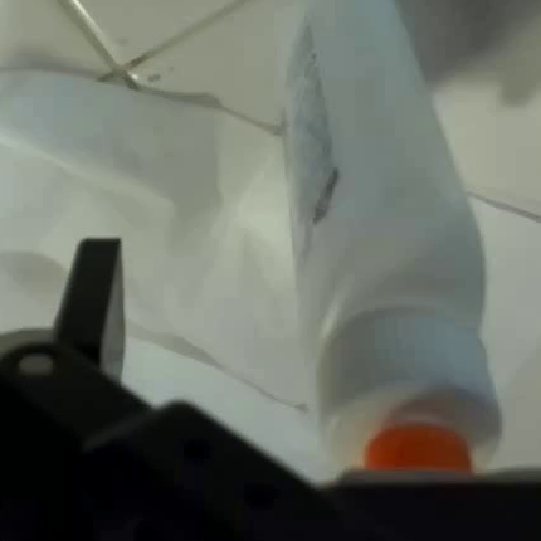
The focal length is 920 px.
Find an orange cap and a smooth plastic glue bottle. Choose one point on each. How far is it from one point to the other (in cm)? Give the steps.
Orange cap: pixel (409, 444), depth ≈ 12.9 cm
Smooth plastic glue bottle: pixel (386, 233), depth ≈ 15.2 cm
Offset across the image ≈ 2.8 cm
Depth offset = 15.2 − 12.9 = 2.3 cm
Distance = √(offset across the image² + depth offset²) = √(2.8² + 2.3²) = 3.6 cm
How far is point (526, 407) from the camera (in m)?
0.311
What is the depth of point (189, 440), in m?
0.094
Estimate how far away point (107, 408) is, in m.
0.106
